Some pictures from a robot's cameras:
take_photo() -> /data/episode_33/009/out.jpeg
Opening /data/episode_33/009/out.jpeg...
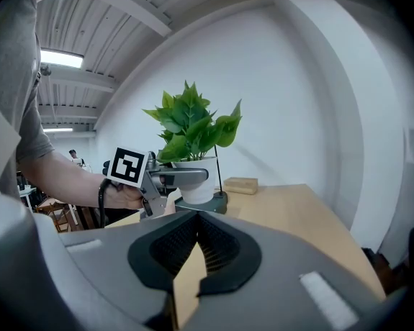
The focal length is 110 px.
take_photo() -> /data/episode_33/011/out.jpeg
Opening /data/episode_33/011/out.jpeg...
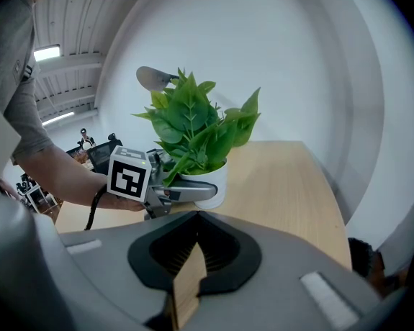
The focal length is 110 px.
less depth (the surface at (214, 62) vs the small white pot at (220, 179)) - The small white pot at (220, 179)
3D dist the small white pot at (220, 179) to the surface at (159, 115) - 15.9 centimetres
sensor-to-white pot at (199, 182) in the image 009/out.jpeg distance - 20.0 centimetres
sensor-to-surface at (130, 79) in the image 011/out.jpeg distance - 97.3 centimetres
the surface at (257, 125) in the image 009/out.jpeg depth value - 71.9 centimetres
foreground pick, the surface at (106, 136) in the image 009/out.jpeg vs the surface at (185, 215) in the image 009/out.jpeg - The surface at (185, 215) in the image 009/out.jpeg
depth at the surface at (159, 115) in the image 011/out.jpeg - 15.8 centimetres
